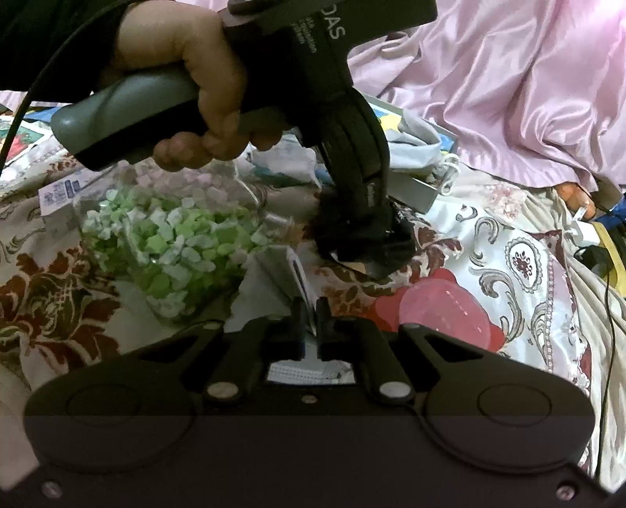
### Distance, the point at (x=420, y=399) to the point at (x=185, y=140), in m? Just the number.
0.143

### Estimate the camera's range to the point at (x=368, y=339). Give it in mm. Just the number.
80

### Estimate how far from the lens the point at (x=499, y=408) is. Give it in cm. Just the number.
4.4

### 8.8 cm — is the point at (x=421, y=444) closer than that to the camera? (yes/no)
yes

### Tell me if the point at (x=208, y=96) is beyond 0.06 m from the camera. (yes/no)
yes

